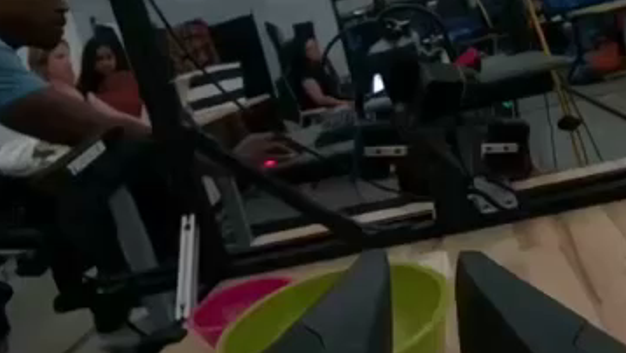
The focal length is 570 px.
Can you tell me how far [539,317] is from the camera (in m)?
0.074

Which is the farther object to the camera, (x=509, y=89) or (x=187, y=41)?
(x=187, y=41)

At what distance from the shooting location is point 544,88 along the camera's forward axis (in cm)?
121.4

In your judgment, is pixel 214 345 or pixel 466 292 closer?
pixel 466 292

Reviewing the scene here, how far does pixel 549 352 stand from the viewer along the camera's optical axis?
65 mm

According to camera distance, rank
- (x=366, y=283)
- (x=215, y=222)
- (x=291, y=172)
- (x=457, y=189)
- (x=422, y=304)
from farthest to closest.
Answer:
1. (x=291, y=172)
2. (x=215, y=222)
3. (x=457, y=189)
4. (x=422, y=304)
5. (x=366, y=283)

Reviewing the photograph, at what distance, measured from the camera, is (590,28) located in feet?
15.872

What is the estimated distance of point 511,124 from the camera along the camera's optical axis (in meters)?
0.598

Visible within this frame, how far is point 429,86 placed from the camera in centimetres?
58.2

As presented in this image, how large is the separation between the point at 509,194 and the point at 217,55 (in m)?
4.271

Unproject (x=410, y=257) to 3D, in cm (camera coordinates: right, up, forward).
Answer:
(12.9, -10.7, 74.2)

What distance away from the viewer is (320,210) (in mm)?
815

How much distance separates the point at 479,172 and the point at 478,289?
0.554m

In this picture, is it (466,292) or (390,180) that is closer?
(466,292)

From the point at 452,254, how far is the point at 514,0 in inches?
41.03

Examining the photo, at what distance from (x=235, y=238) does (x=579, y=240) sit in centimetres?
54.1

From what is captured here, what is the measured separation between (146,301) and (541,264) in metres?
0.573

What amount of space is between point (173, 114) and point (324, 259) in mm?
292

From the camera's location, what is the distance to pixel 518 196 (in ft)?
2.615

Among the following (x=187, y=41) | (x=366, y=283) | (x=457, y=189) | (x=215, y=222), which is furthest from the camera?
(x=187, y=41)

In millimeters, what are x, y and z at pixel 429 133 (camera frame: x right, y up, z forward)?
(120, 44, 579)

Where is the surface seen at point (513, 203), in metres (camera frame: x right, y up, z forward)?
(0.278, -0.038, 0.769)

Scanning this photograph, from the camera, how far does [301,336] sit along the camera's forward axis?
0.072 meters
